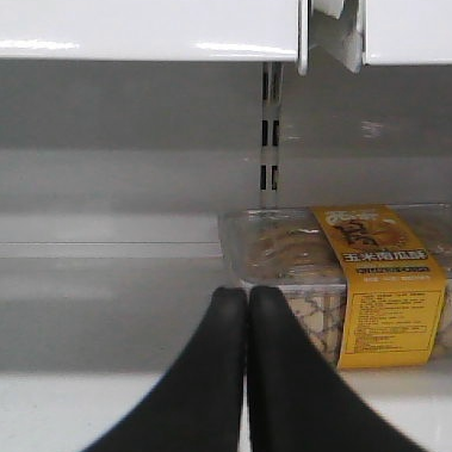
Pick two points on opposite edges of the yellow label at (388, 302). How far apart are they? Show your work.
Actual size: about 14.5 cm
Edges: (373, 205), (398, 365)
Size in the image = sqrt((398 - 373)^2 + (365 - 205)^2) = 162 px
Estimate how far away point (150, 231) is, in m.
0.651
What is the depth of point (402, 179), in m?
0.629
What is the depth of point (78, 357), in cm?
49.0
